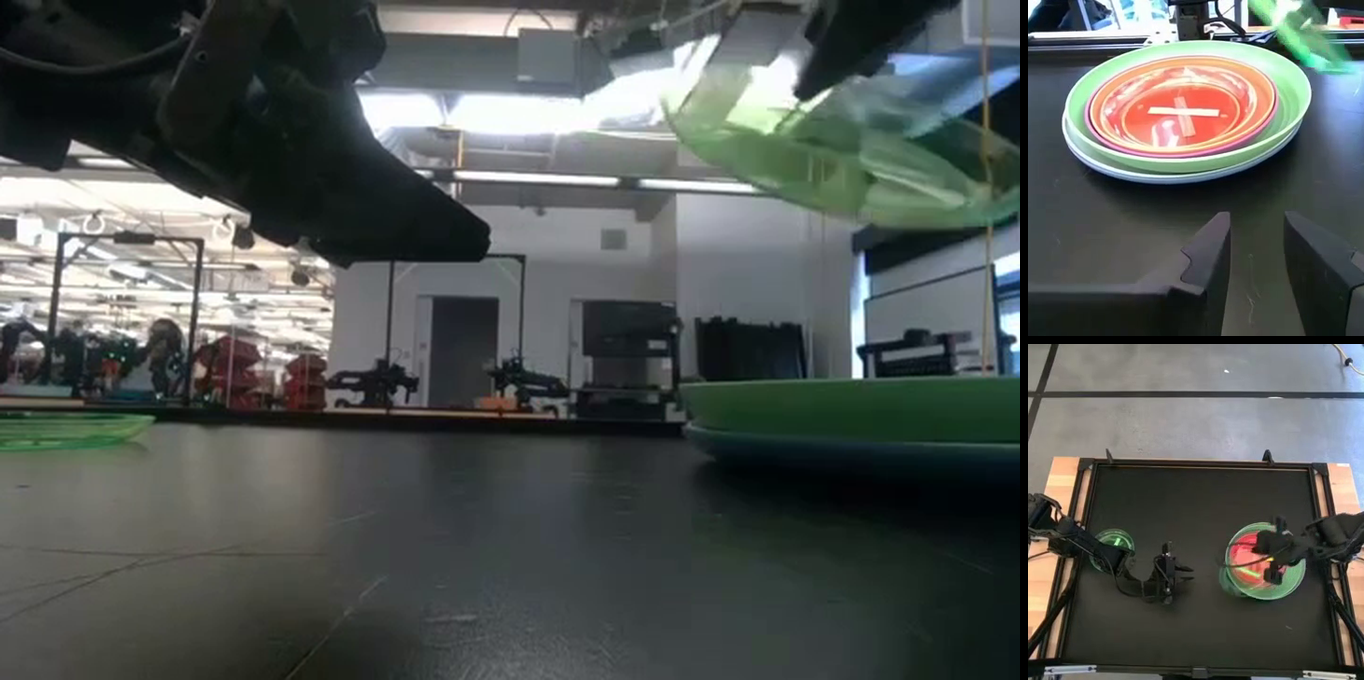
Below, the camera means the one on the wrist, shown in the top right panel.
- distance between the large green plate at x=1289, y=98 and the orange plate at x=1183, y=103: 5 inches
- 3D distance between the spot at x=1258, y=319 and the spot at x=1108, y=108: 10 inches
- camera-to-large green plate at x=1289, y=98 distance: 13 inches
